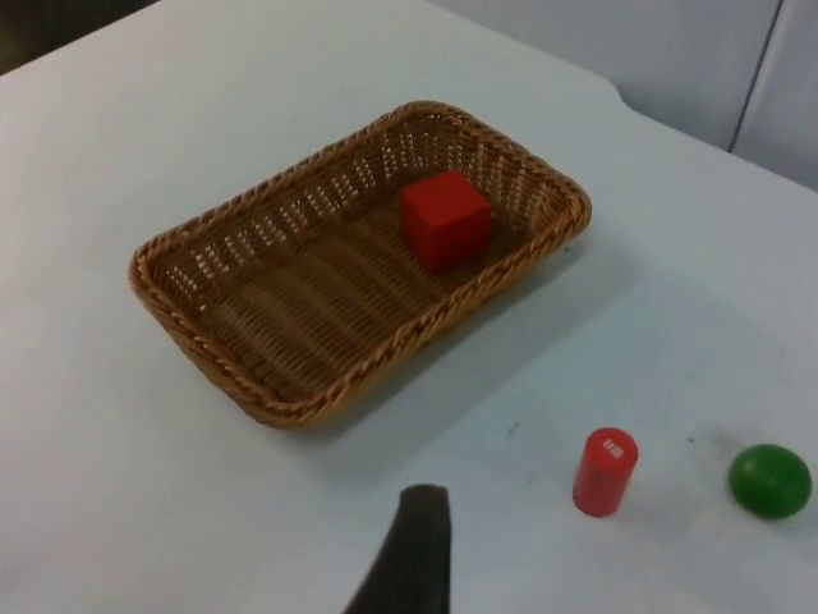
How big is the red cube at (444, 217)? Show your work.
Actual size ≈ 6.7 cm
Edge pixels: (427, 179), (465, 261)
Size in pixels = √((465 − 427)² + (261 − 179)²) = 90 px
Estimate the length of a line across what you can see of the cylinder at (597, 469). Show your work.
Actual size ≈ 2.8 cm
Edge pixels: (579, 464), (629, 479)
Size in pixels = √((629 − 579)² + (479 − 464)²) = 52 px
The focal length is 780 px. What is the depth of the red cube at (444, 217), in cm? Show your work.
Depth = focal length × actual size / size in pixels = 780 × 6.7 / 90 = 58.1 cm
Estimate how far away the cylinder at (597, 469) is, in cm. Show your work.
Depth = focal length × actual size / size in pixels = 780 × 2.8 / 52 = 42.0 cm
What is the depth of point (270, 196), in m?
0.587
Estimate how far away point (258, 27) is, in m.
0.871
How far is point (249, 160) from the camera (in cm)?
71.6
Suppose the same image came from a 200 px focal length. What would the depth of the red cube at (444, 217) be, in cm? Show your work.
Depth = focal length × actual size / size in pixels = 200 × 6.7 / 90 = 14.9 cm
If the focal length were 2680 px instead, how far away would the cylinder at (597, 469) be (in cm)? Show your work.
Depth = focal length × actual size / size in pixels = 2680 × 2.8 / 52 = 144.3 cm
